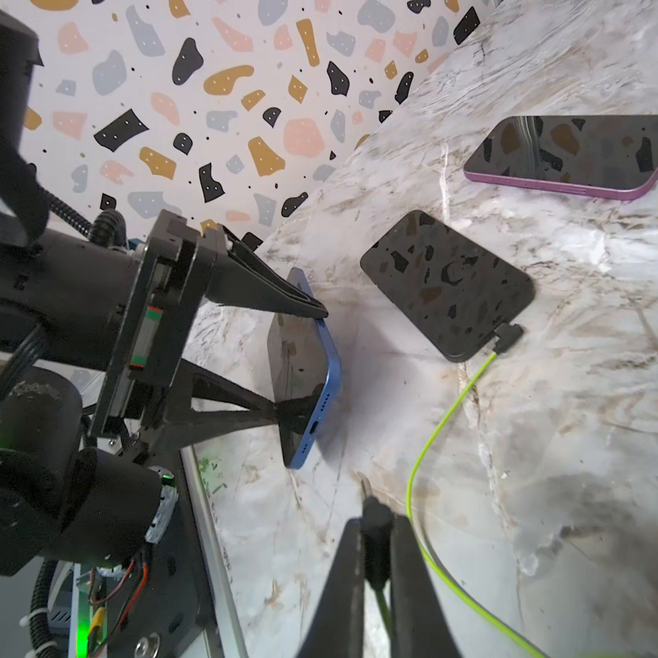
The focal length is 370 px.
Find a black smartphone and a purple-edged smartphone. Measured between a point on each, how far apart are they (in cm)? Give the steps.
Black smartphone: at (453, 286), depth ≈ 25.7 cm
Purple-edged smartphone: at (607, 154), depth ≈ 25.5 cm
Gap in the image plane ≈ 13.6 cm
Depth gap = 25.7 - 25.5 = 0.2 cm
Distance = √(gap in the image plane² + depth gap²) = √(13.6² + 0.2²) = 13.6 cm
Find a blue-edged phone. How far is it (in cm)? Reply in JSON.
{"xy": [304, 385], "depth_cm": 22.2}
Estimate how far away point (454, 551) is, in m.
0.17
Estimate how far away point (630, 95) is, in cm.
28.9
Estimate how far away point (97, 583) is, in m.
0.26
